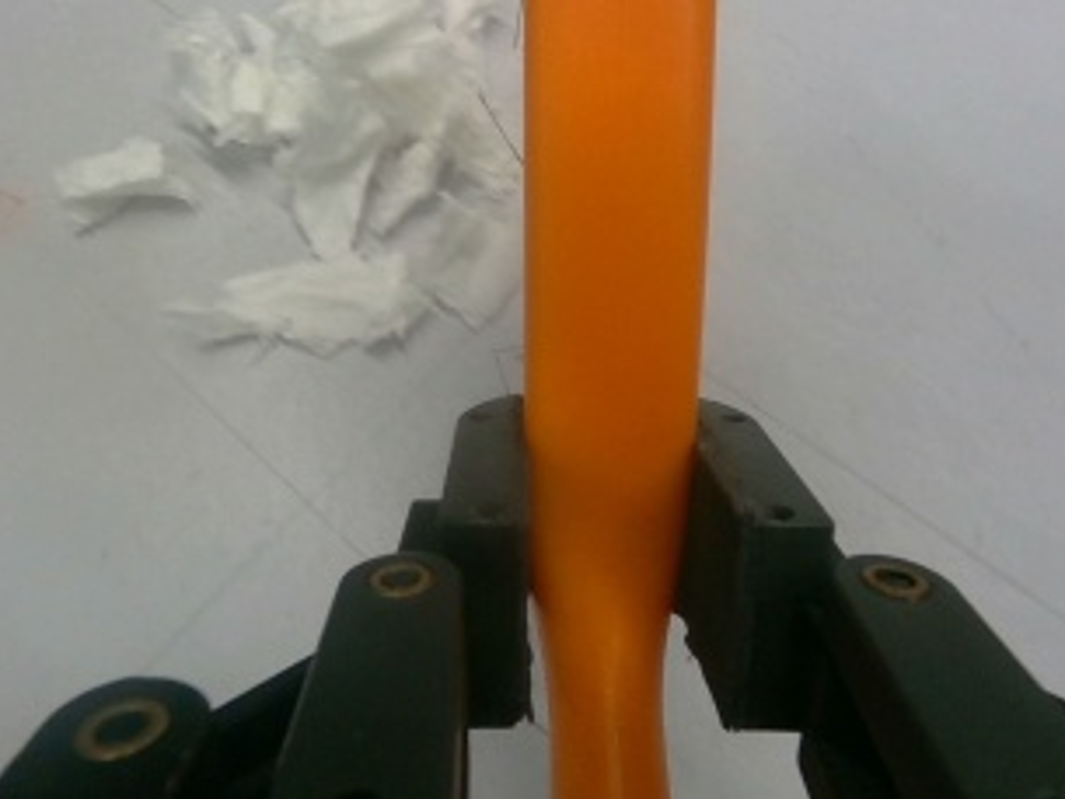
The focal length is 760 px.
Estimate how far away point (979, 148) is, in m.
0.211
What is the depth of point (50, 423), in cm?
21.0
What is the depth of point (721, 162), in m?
0.218
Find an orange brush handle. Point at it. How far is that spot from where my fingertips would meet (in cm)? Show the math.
Where the fingertips would meet: pixel (592, 476), depth ≈ 11.2 cm
Orange brush handle: pixel (619, 71), depth ≈ 8.3 cm
Ahead = object depth - fingertip depth = 8.3 - 11.2 = -2.9 cm
Right of the fingertips ≈ 0.1 cm
Down from the fingertips ≈ -4.6 cm
Total distance = sqrt(ahead^2 + right^2 + down^2) = sqrt((-2.9)^2 + 0.1^2 + (-4.6)^2) = 5.4 cm
